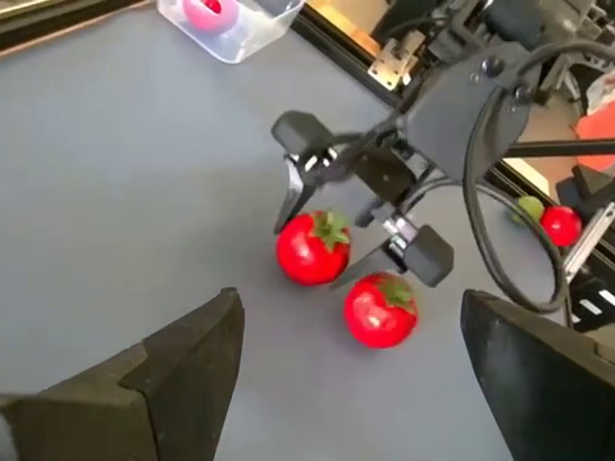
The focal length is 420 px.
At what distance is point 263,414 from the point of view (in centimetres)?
31.3

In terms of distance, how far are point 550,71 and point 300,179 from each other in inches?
7.55

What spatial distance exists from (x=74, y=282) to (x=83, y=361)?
5.9cm

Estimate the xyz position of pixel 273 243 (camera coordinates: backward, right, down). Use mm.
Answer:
(-407, -33, 13)

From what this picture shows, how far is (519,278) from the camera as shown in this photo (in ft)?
1.94

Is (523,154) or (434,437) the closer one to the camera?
(434,437)

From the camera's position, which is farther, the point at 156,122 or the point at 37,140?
the point at 156,122

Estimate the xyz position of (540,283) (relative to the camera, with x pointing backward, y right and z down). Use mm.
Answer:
(-612, 351, 80)

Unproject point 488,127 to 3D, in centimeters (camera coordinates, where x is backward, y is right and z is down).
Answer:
(-22.9, 10.2, -5.8)

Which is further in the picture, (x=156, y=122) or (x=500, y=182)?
(x=500, y=182)

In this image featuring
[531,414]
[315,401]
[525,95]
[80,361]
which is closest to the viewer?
[531,414]

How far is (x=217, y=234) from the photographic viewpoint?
0.38 meters

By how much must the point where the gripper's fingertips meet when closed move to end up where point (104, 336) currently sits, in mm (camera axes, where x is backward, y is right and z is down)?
(-181, -154, 54)

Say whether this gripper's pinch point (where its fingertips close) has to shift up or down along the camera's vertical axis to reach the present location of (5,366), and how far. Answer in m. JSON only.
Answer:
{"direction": "down", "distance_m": 0.063}

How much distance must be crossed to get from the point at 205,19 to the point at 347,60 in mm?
254

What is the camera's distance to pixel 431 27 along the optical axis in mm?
942

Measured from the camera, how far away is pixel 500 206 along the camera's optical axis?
26.95 inches

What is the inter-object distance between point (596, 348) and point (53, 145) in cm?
39.6

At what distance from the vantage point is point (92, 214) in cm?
33.5

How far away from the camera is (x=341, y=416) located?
0.34m

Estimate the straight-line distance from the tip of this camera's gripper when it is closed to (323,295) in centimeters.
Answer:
29.6

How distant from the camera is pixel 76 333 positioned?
11.13 inches

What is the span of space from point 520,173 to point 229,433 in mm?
702

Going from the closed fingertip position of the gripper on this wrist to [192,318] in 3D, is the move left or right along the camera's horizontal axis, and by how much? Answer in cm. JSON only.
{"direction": "left", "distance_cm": 3.7}

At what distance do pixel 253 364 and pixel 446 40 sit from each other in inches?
10.74

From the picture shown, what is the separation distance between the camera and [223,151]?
0.44 meters

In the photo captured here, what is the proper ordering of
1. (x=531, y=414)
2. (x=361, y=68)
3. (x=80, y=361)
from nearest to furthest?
1. (x=531, y=414)
2. (x=80, y=361)
3. (x=361, y=68)
